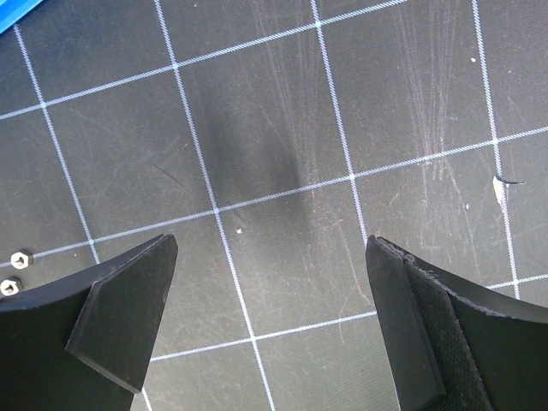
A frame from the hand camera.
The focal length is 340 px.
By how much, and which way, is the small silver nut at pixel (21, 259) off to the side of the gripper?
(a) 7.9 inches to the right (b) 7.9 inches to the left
(b)

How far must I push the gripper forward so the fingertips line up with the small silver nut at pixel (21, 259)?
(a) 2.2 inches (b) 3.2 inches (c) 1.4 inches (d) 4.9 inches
(a)

